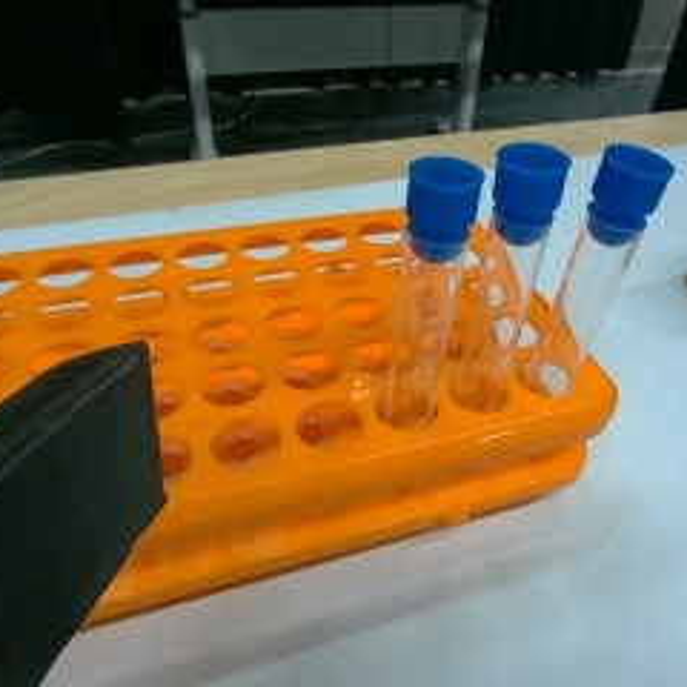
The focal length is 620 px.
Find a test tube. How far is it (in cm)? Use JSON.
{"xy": [634, 173], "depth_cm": 13.6}
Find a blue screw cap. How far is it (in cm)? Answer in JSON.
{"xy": [442, 178], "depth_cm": 13.1}
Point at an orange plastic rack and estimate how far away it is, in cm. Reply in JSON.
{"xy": [253, 304], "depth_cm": 20.6}
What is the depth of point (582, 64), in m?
2.444
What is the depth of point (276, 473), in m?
0.156
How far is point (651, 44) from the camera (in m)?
2.558
